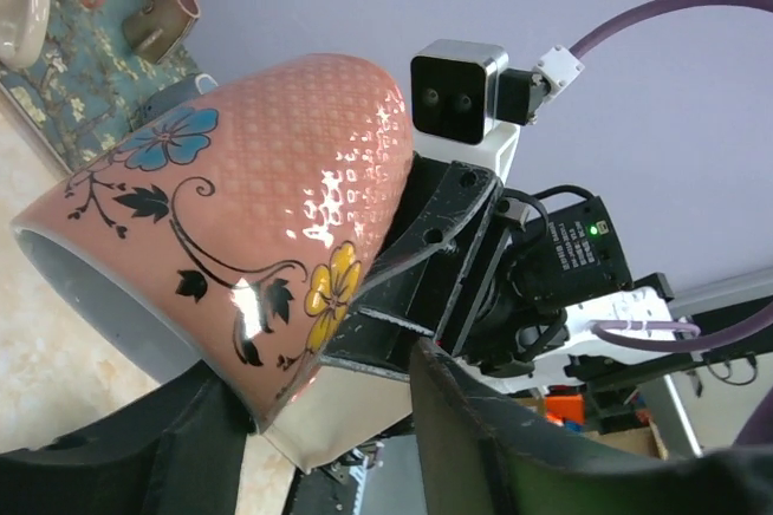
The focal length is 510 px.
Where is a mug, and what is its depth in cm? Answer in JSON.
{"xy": [203, 241], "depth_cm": 10.6}
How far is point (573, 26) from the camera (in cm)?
64.3
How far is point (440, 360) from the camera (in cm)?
12.0
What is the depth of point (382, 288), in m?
0.21
